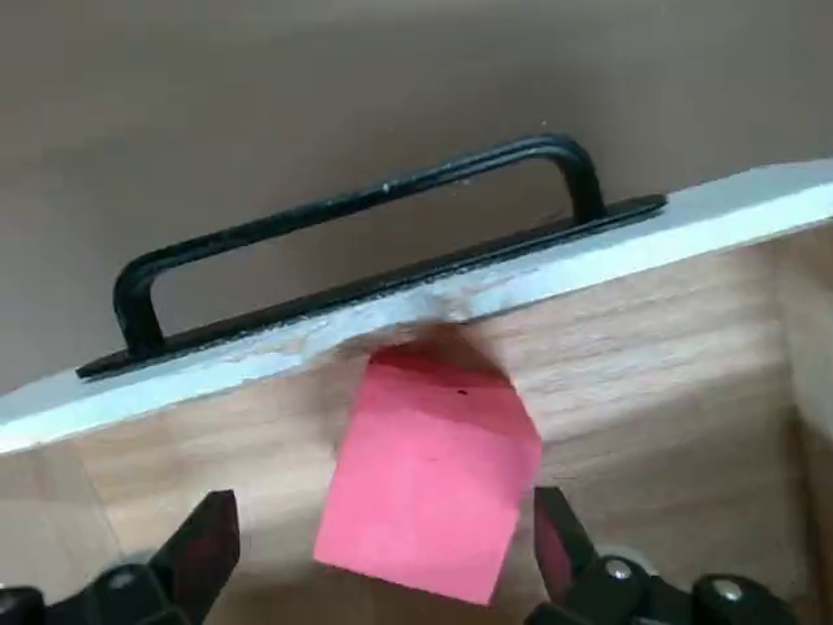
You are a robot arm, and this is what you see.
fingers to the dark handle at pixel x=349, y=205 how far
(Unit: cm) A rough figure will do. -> About 9 cm.
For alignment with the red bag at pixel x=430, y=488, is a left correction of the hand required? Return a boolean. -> False
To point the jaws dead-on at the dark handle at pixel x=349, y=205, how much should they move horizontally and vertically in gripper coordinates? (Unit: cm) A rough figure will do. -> Left by 1 cm, up by 9 cm.
